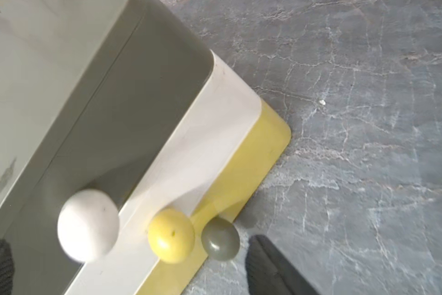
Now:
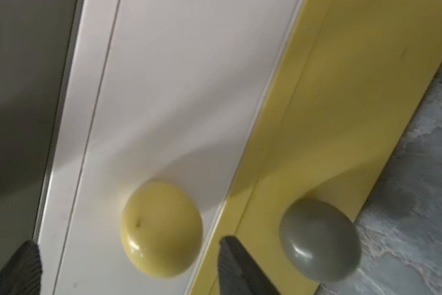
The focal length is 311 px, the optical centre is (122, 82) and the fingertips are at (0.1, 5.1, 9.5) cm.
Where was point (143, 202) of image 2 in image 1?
[173, 221]
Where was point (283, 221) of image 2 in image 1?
[204, 229]
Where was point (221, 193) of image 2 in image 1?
[187, 215]
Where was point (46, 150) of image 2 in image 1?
[127, 192]
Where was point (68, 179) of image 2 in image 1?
[133, 205]
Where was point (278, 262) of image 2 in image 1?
[198, 251]
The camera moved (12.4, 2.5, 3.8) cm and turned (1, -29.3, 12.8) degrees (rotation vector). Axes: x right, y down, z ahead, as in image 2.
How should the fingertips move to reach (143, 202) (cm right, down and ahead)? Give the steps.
Same point in image 1: (173, 221)
Lens distortion: small
Without the rotation = (173, 221) rotated by (-1, 29.3, -12.8) degrees = (416, 230)
Disparity in x = 416 − 143 = 273 px
Pixels from centre = 416 − 122 = 294 px
Depth = (focal length × move right − pixels from centre × move ahead) / disparity = (311 × 12.4 − 294 × 3.8) / 273 = (3856.4 − 1117.2) / 273 = 2739.2 / 273 = 10.0 cm
Right of the camera ≈ 0.7 cm
Down from the camera ≈ 3.6 cm
Offset = (right, down, depth) − fingertips = (0.7, 3.6, 10.0) − (0.1, 5.1, 9.5) = (0.6, -1.5, 0.5) cm
Between the fingers? maybe
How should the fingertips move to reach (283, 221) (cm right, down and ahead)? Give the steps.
Same point in image 1: (204, 229)
Lens distortion: small
Without the rotation = (204, 229) rotated by (-1, 29.3, -12.8) degrees = (476, 242)
Disparity in x = 476 − 283 = 193 px
Pixels from centre = 476 − 122 = 354 px
Depth = (focal length × move right − pixels from centre × move ahead) / disparity = (311 × 12.4 − 354 × 3.8) / 193 = (3856.4 − 1345.2) / 193 = 2511.2 / 193 = 13.0 cm
Right of the camera ≈ 6.7 cm
Down from the camera ≈ 5.4 cm
Offset = (right, down, depth) − fingertips = (6.7, 5.4, 13.0) − (0.1, 5.1, 9.5) = (6.6, 0.3, 3.5) cm
Between the fingers? no
